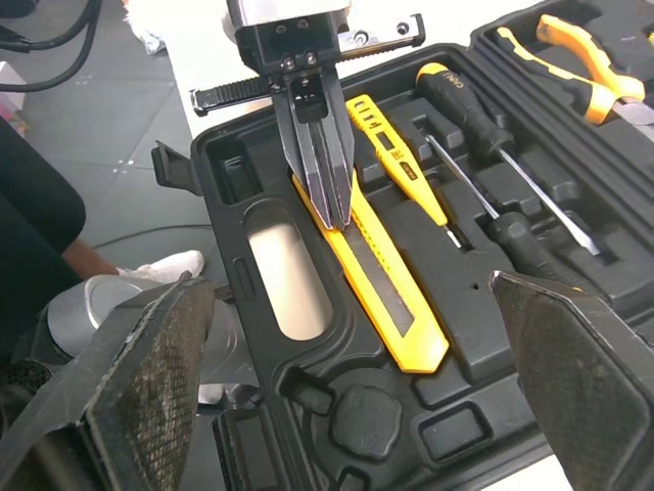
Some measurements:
(1) Can you measure the open black plastic tool case seen at (x=368, y=425) to point (x=489, y=102)?
Solution: approximately 7.7 in
(2) Find the depth of the open black plastic tool case seen at (x=368, y=425).
Solution: approximately 6.2 in
(3) Is point (x=336, y=231) less than 4 in out from the lens? True or false?
Solution: false
(4) Tell me the depth offset from point (x=629, y=391) to point (x=223, y=224).
Solution: approximately 6.0 in
